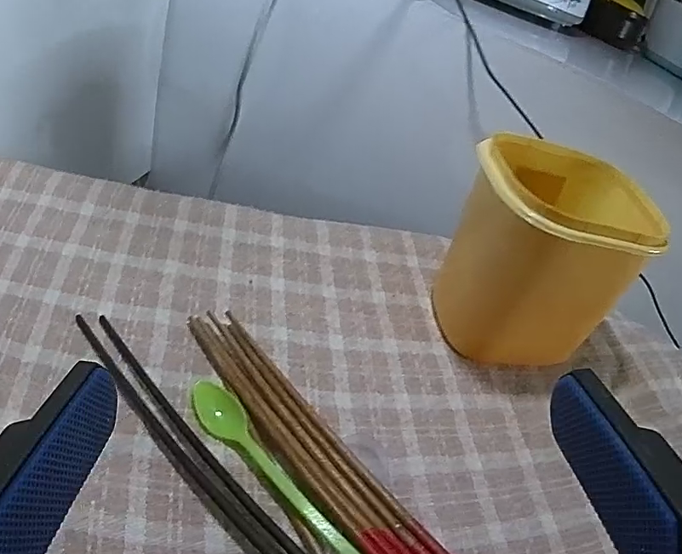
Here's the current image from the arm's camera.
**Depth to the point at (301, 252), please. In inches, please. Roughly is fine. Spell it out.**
seventeen inches

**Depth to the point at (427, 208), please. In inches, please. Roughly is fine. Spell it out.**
twenty-three inches

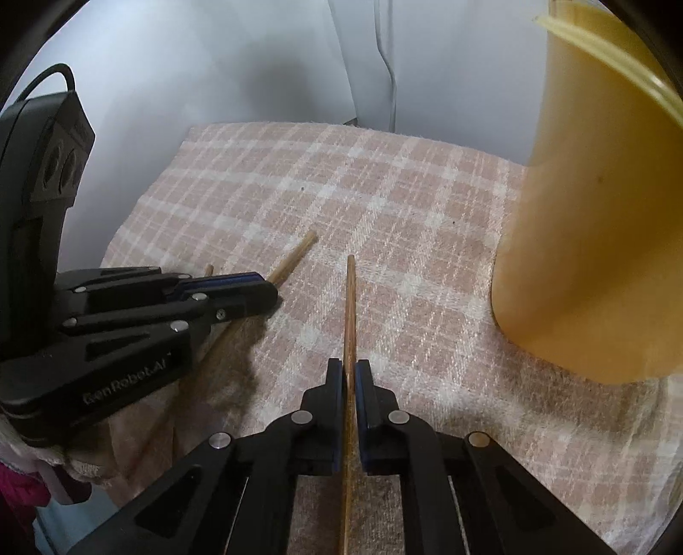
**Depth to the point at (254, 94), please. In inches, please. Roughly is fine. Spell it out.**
twelve inches

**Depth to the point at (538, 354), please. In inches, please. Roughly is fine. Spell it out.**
four inches

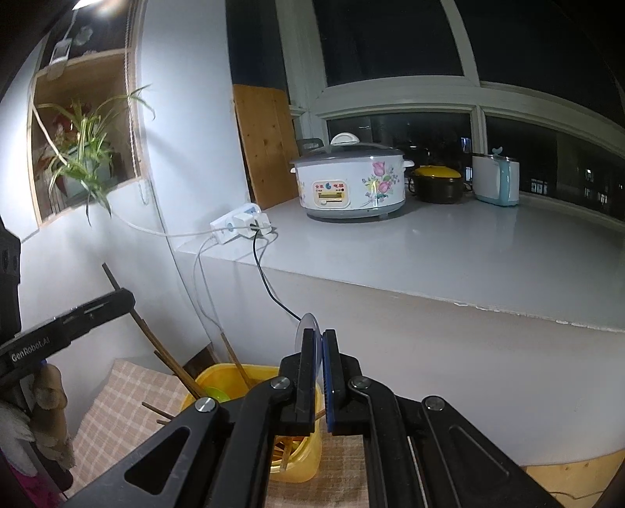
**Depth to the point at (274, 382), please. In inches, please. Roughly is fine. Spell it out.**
three inches

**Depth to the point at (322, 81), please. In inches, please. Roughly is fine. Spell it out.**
thirty-two inches

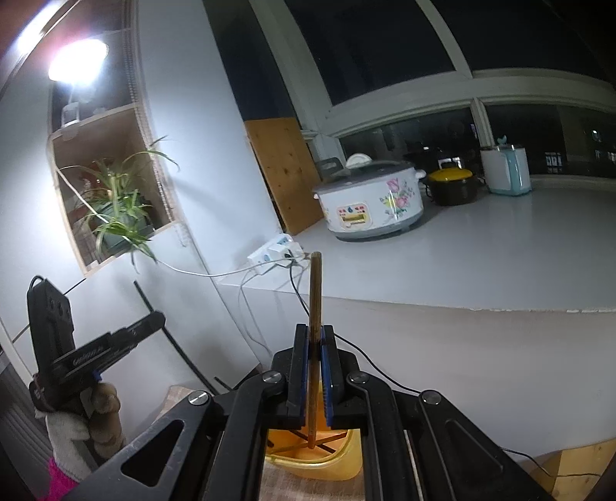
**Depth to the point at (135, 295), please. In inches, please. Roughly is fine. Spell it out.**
eighteen inches

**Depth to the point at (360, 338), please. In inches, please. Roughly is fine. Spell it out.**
fifteen inches

